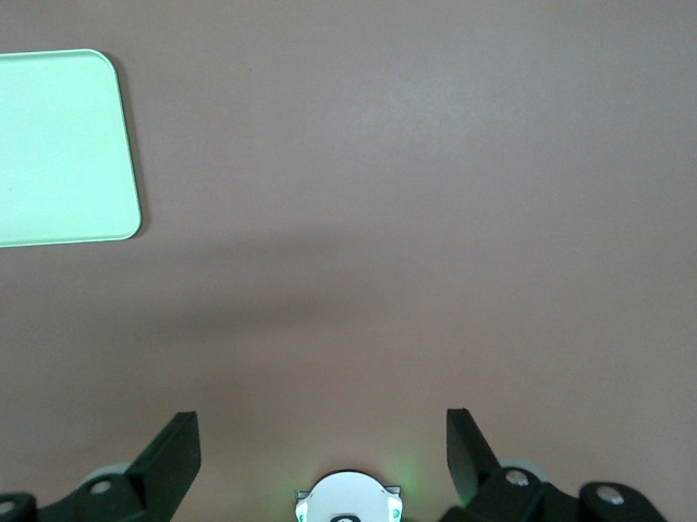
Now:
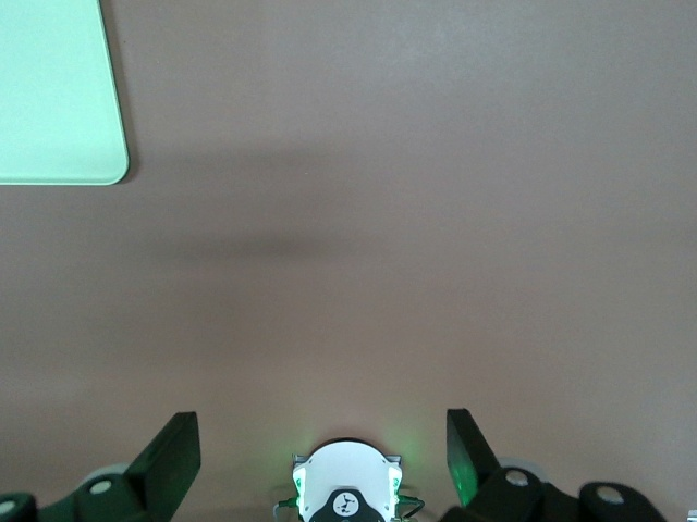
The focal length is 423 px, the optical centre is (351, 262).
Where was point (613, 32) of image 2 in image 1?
[535, 85]
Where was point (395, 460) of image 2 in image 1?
[395, 491]
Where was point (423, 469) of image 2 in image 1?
[423, 500]
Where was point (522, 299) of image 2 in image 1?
[496, 319]
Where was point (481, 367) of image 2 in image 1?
[468, 388]
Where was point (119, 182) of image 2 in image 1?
[132, 236]
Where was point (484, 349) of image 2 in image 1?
[467, 370]
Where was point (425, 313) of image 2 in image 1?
[408, 339]
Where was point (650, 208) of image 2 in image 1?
[598, 227]
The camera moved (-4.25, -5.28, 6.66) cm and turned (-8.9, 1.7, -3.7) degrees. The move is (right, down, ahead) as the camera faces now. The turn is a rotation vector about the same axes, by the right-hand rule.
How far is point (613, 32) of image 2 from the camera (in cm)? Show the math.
Match in image 1: (535, 85)
Lens distortion: small
Without the rotation = (535, 85) rotated by (8.9, -1.7, 3.7) degrees = (548, 18)
Parallax in x = 548 - 613 = -65 px
Pixels from centre = 548 - 351 = 197 px
Depth = (focal length * move right - pixels from centre * move ahead) / parallax = (423 * (-4.25) - 197 * 6.66) / (-65) = (-1797.75 - 1312.02) / (-65) = -3109.77 / (-65) = 47.8 cm
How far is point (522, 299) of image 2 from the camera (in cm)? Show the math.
Match in image 1: (496, 319)
Lens distortion: small
Without the rotation = (496, 319) rotated by (8.9, -1.7, 3.7) degrees = (479, 261)
Parallax in x = 479 - 522 = -43 px
Pixels from centre = 479 - 351 = 128 px
Depth = (focal length * move right - pixels from centre * move ahead) / parallax = (423 * (-4.25) - 128 * 6.66) / (-43) = (-1797.75 - 852.48) / (-43) = -2650.23 / (-43) = 61.6 cm
